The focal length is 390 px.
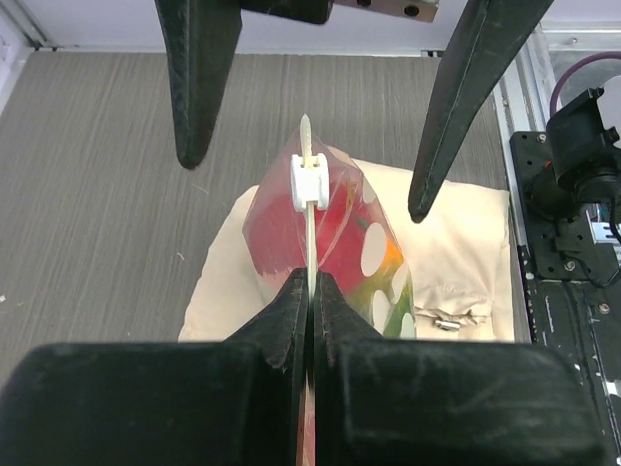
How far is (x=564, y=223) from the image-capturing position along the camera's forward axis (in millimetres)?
446

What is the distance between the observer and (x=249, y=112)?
54.9 cm

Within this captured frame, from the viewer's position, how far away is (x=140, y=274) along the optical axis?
0.458 meters

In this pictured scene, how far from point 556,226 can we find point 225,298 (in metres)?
0.384

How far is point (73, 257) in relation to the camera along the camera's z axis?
0.470 meters

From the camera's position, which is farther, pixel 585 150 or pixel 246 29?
pixel 246 29

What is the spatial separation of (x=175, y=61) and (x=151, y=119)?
18.68 inches

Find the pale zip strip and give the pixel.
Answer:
(310, 232)

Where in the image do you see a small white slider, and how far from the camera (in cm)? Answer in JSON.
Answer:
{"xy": [307, 182], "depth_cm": 11.4}

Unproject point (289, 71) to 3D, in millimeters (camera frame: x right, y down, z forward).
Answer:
(-31, -238, 577)

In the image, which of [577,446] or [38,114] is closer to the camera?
[577,446]

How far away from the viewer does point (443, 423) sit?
1.21 inches

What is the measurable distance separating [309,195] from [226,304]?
325 mm

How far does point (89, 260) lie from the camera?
468mm

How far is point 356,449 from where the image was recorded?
3.2cm

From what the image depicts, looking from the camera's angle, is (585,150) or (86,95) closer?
(585,150)

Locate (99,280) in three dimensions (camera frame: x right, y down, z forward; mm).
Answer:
(-246, 56, 457)

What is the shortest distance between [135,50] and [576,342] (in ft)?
2.348

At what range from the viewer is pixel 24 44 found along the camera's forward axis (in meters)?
0.639

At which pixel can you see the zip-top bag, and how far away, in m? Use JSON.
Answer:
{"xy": [344, 247], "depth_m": 0.197}
